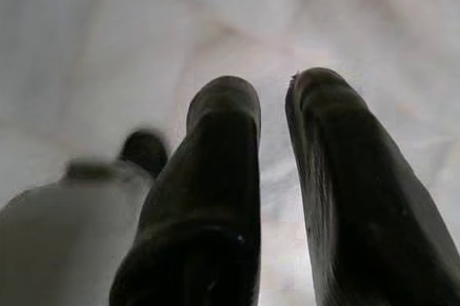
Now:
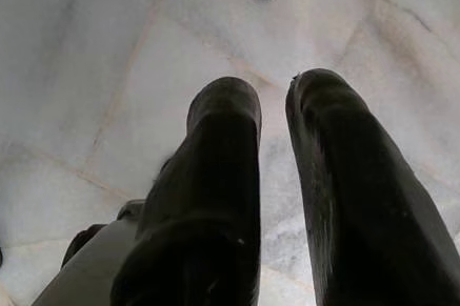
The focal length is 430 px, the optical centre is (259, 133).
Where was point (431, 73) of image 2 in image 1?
[399, 9]
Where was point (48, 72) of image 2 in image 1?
[9, 36]
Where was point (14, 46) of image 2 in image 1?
out of view
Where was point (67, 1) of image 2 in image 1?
out of view
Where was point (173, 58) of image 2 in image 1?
[134, 13]
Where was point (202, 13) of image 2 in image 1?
out of view
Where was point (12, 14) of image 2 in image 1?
out of view
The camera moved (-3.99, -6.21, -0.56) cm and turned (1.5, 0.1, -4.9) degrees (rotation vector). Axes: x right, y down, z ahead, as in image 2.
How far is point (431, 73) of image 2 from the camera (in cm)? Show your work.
Same point in image 1: (399, 9)
Lens distortion: small
Corrected for the turn = (399, 9) rotated by (-1.5, -0.1, 4.9) degrees = (407, 33)
Shift in y = 33 - 73 = -40 px
Pixels from centre = 33 - 133 = -100 px
Depth = (focal length * move down - pixels from centre * move ahead) / shift = (430 * (-6.21) - (-100) * (-0.56)) / (-40) = (-2670.3 - 56) / (-40) = -2726.3 / (-40) = 68.2 cm
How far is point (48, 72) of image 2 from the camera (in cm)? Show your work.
Same point in image 1: (9, 36)
Lens distortion: small
Corrected for the turn = (9, 36) rotated by (-1.5, -0.1, 4.9) degrees = (18, 27)
Shift in y = 27 - 72 = -45 px
Pixels from centre = 27 - 133 = -106 px
Depth = (focal length * move down - pixels from centre * move ahead) / shift = (430 * (-6.21) - (-106) * (-0.56)) / (-45) = (-2670.3 - 59.36) / (-45) = -2729.66 / (-45) = 60.7 cm
